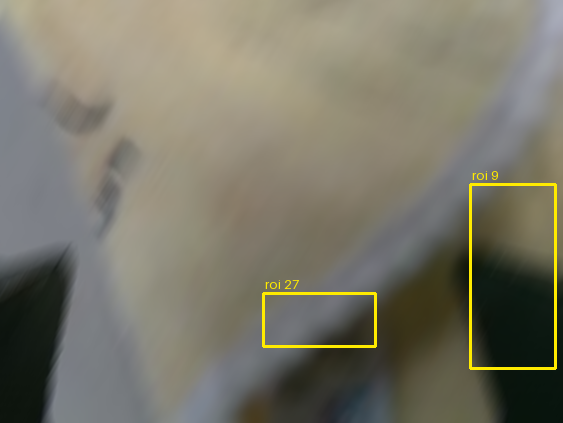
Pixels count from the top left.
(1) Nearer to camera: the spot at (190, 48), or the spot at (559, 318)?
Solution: The spot at (559, 318).
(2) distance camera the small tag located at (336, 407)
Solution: Around 11 cm.
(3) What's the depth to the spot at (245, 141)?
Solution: Around 11 cm.
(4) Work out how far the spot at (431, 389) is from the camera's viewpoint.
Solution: Around 10 cm.
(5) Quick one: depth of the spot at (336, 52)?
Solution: Around 10 cm.
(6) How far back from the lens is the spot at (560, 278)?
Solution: Around 8 cm.
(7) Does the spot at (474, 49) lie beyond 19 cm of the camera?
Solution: Nope.
